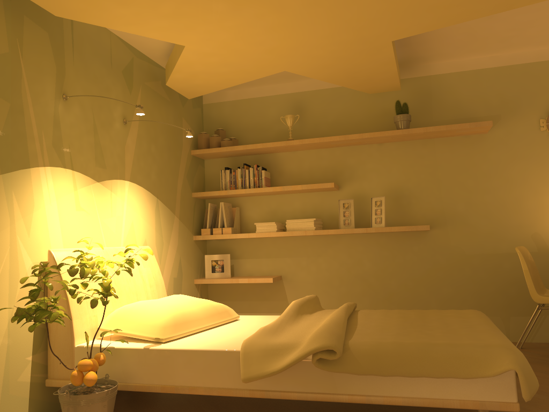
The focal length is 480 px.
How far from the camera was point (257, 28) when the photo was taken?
2829 millimetres

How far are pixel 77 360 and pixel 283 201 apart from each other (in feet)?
8.04

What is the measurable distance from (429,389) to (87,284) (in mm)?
1678

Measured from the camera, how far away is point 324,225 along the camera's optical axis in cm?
437

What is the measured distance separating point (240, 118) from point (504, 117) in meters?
2.37

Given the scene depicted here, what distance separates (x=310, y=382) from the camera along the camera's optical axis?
6.99 feet

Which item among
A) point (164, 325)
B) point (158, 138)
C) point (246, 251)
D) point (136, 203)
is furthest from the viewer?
point (246, 251)

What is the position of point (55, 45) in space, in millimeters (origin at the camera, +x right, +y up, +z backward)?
(-1282, 937, -2784)

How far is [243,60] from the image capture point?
10.9 ft

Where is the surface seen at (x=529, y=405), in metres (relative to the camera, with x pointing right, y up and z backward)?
(1.31, -1.02, -2.44)

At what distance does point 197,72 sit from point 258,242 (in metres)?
1.73

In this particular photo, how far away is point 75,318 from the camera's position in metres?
2.53

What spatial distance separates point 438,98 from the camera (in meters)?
4.16

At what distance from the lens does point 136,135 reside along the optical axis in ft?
11.7

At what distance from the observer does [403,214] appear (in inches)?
165

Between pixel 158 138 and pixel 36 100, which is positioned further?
pixel 158 138

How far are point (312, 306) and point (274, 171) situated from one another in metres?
1.76

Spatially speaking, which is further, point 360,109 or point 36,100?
point 360,109

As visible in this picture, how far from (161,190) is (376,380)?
2.44 metres

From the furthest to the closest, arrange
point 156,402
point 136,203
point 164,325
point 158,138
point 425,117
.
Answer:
point 425,117 → point 158,138 → point 136,203 → point 156,402 → point 164,325

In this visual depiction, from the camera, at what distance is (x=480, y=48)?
12.8ft

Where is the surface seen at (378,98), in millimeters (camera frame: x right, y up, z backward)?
(944, 968, -4305)

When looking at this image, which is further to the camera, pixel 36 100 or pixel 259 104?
pixel 259 104
